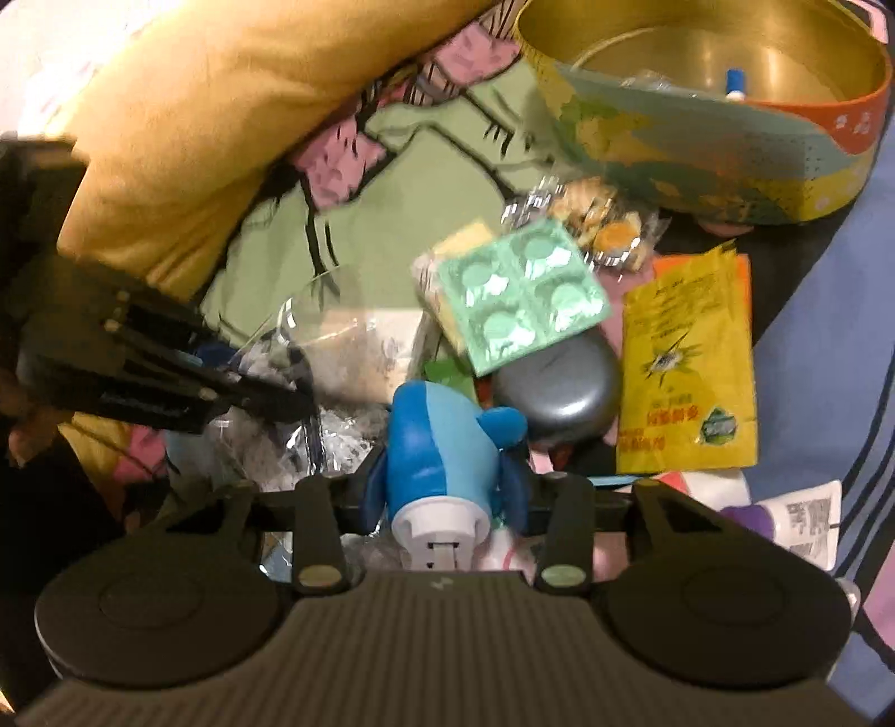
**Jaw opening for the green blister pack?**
70 millimetres

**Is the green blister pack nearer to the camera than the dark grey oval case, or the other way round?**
The dark grey oval case

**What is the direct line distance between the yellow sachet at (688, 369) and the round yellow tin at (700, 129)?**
112 millimetres

